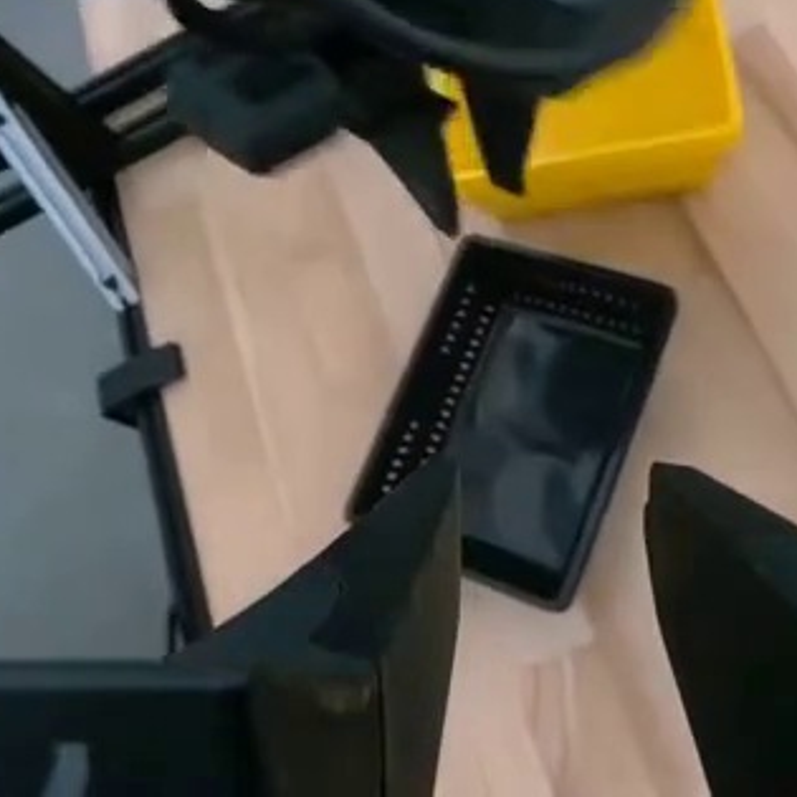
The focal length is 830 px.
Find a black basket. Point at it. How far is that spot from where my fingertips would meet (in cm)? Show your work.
Where the fingertips would meet: pixel (564, 487), depth ≈ 10.9 cm
Black basket: pixel (530, 428), depth ≈ 44.3 cm
Ahead = object depth - fingertip depth = 44.3 - 10.9 = 33.4 cm
Right of the fingertips ≈ 1.4 cm
Down from the fingertips ≈ 2.6 cm
Total distance = sqrt(ahead^2 + right^2 + down^2) = sqrt(33.4^2 + 1.4^2 + 2.6^2) = 33.5 cm
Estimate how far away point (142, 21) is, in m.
0.621
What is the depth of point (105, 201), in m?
0.584
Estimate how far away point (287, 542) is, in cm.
46.4
